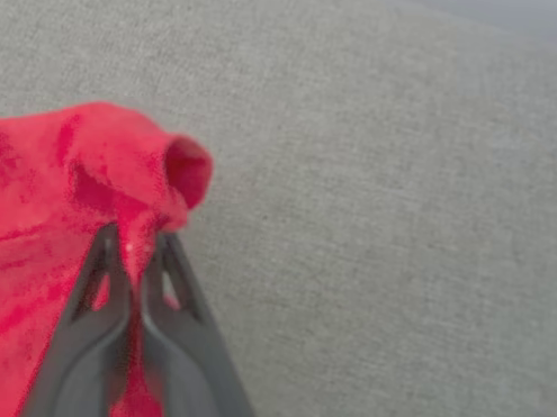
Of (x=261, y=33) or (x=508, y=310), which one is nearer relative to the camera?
(x=508, y=310)

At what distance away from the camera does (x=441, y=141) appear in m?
0.253

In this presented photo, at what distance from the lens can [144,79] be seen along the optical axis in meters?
0.232

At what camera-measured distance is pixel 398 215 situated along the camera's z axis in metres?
0.232

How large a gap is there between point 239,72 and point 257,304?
10.4 cm

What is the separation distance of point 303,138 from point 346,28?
2.66 inches

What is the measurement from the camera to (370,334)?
8.19 inches

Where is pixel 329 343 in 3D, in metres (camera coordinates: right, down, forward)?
(0.017, 0.047, 0.203)

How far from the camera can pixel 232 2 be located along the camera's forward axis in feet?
0.868

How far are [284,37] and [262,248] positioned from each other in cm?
10.6

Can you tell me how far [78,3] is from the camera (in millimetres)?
244

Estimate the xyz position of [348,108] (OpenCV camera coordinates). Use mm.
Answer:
(28, -43, 250)

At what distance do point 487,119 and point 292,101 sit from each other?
0.085 m

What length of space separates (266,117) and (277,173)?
0.089ft

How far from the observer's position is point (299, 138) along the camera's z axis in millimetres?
237

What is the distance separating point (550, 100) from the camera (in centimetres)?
27.9

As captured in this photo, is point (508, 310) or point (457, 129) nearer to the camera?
point (508, 310)

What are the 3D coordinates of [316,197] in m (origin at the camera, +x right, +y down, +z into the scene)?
(0.014, -0.004, 0.227)

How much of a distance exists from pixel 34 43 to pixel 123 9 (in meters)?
0.045

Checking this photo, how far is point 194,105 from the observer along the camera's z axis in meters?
0.232
